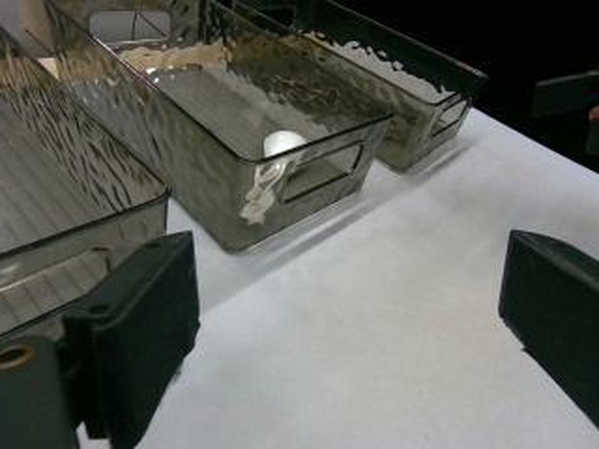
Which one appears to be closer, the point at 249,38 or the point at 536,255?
the point at 536,255

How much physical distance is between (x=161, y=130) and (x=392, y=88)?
20.5cm

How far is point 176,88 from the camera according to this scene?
1.378 feet

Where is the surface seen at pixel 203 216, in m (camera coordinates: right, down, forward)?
(-0.065, -0.006, 0.277)

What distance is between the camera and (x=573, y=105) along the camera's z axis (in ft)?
0.964

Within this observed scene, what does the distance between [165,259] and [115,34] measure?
390 mm

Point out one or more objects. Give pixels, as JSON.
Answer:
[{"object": "smoked bins", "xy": [231, 141]}]

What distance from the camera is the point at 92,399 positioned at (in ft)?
0.216

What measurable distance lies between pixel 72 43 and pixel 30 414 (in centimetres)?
35.0

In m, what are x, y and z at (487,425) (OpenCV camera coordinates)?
(0.106, 0.114, 0.223)

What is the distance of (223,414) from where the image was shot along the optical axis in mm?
199

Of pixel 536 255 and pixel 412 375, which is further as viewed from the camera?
pixel 412 375

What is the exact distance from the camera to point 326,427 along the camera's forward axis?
0.672 feet

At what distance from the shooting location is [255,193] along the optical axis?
9.57 inches

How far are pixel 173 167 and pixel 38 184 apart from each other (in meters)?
0.090

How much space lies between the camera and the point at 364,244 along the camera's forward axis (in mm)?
312

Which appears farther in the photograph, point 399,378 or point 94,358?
point 399,378

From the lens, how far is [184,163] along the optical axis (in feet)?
0.879
